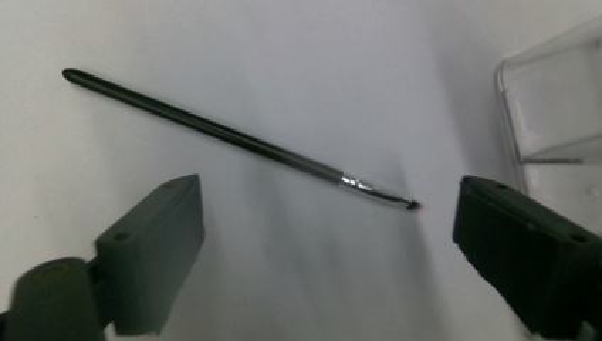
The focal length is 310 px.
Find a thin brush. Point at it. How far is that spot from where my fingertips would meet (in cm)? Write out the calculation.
Where the fingertips would meet: at (324, 187), depth ≈ 11.2 cm
Thin brush: at (234, 134), depth ≈ 12.2 cm
Forward = object depth − fingertip depth = 12.2 − 11.2 = 1.0 cm
Right of the fingertips ≈ -3.5 cm
Down from the fingertips ≈ -2.0 cm
Total distance = √(forward² + right² + down²) = √(1.0² + (-3.5)² + (-2.0)²) = 4.2 cm
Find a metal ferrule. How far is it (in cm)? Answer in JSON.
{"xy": [355, 183], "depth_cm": 12.7}
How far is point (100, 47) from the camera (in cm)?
12.0
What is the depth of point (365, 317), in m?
0.129
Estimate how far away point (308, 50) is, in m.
0.125
